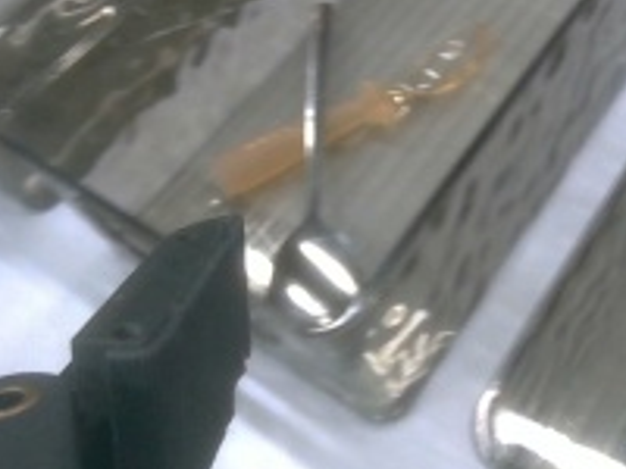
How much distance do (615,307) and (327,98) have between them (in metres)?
0.16

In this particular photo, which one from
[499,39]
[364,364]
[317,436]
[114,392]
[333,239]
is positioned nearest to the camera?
[114,392]

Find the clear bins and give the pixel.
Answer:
(602, 76)

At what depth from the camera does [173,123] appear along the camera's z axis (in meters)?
0.30

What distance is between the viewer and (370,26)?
32.6 centimetres

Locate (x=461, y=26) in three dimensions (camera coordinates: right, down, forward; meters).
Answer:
(0.070, -0.097, 0.310)

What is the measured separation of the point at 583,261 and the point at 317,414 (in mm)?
111

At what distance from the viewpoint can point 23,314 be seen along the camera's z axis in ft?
0.96

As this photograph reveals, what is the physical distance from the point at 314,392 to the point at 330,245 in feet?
0.19

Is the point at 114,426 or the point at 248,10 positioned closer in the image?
the point at 114,426

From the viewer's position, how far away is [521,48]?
292 mm

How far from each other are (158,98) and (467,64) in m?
0.13

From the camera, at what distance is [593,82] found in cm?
23.4

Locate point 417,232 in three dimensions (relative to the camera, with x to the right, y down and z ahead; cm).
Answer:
(2.6, 0.0, 16.8)

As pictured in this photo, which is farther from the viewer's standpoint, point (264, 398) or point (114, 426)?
point (264, 398)

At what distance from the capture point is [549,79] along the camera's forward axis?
0.648ft

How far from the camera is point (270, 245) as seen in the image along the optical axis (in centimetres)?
27.5

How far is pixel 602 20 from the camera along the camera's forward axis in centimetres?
21.3
